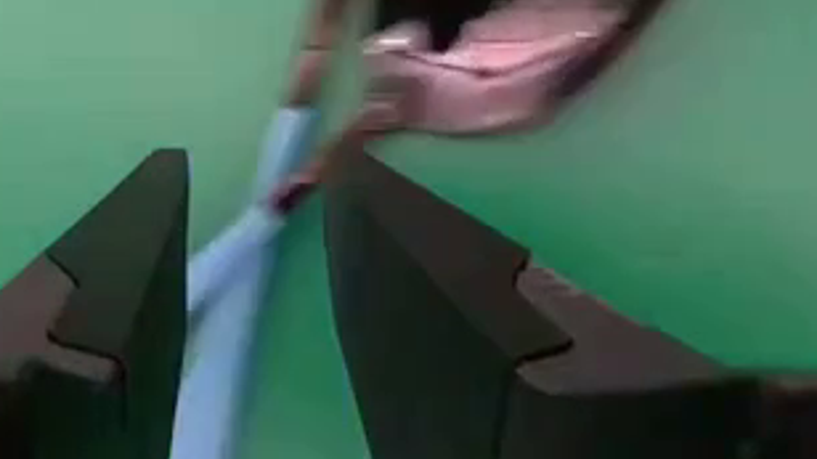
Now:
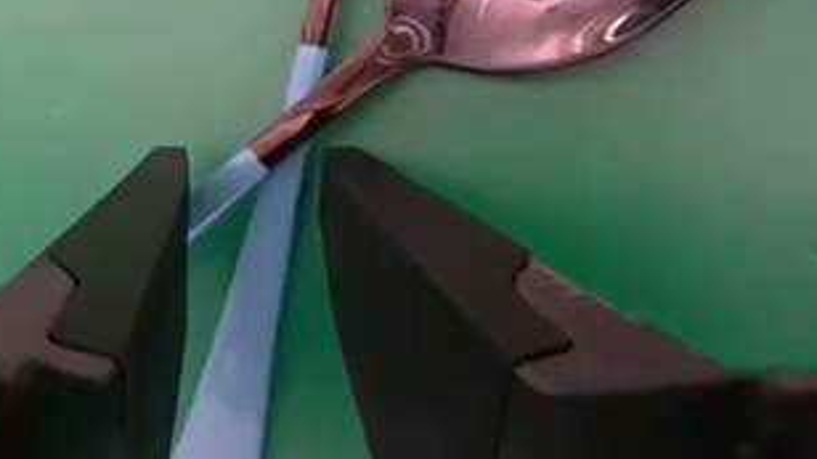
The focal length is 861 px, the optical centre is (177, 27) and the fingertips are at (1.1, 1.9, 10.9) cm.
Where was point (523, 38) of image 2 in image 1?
[475, 110]
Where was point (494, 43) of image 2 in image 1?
[452, 113]
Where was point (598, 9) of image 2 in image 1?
[527, 92]
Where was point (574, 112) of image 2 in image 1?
[518, 165]
